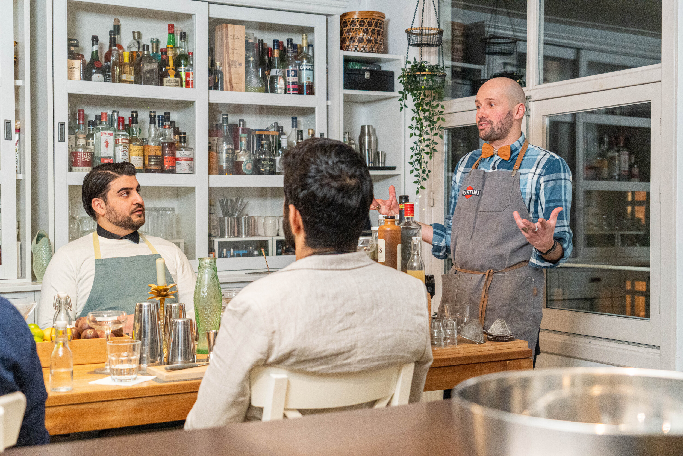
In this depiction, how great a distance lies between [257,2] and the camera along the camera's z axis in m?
3.63

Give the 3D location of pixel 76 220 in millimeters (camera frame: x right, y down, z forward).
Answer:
(-1372, -41, 3324)

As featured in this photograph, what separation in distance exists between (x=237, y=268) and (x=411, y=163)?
1177mm

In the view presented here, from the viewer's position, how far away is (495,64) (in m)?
3.48

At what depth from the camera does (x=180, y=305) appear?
66.8 inches

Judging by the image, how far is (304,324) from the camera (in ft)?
3.90

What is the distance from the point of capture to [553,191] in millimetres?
2445

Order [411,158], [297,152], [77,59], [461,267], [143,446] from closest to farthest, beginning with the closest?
[143,446]
[297,152]
[461,267]
[77,59]
[411,158]

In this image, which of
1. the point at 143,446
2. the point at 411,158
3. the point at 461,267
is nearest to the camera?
the point at 143,446

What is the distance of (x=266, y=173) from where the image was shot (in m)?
3.77

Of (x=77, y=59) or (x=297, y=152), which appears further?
(x=77, y=59)

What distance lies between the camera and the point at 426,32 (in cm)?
377

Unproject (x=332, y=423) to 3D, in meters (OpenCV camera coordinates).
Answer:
(-0.01, 0.17, 0.55)

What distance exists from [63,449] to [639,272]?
8.93ft

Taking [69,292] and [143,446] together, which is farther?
[69,292]

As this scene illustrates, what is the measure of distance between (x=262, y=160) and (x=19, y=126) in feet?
4.21

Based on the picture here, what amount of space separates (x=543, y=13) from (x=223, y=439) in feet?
10.4

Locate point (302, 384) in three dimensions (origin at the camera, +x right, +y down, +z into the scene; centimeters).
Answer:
(-7, 29, 120)

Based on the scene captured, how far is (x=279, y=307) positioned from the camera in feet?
3.88

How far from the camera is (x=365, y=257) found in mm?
1350

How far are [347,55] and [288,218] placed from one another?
8.87 ft

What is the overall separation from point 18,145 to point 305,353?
2.58m

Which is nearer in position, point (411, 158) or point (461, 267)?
point (461, 267)
